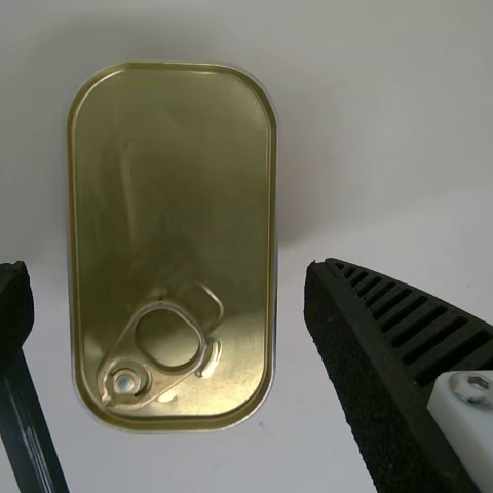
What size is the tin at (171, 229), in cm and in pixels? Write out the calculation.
Actual span ≈ 10.1 cm
Edge pixels: (171, 63), (171, 430)
Apparent span = 430 − 63 = 367 px
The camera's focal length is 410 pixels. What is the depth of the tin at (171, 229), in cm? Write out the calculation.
Distance = focal length × actual span ÷ apparent span = 410 × 10.1 ÷ 367 = 11.3 cm
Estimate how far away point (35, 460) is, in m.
0.16
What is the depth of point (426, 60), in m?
0.16
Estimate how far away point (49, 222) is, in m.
0.15
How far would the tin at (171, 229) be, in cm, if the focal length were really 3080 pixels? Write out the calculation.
Distance = focal length × actual span ÷ apparent span = 3080 × 10.1 ÷ 367 = 84.8 cm
